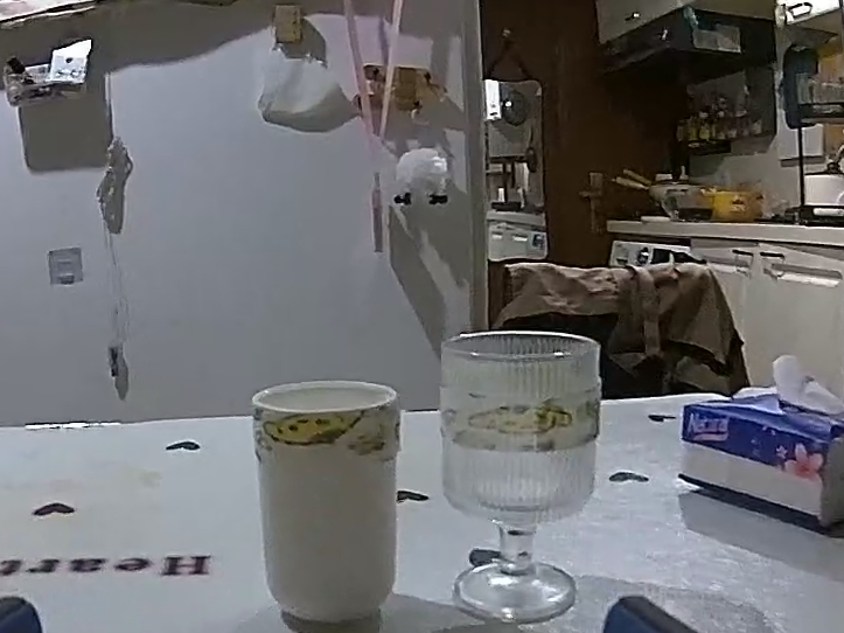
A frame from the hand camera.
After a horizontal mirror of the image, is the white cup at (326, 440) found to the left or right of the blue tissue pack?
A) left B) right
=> B
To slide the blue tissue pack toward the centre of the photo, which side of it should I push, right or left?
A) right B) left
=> A
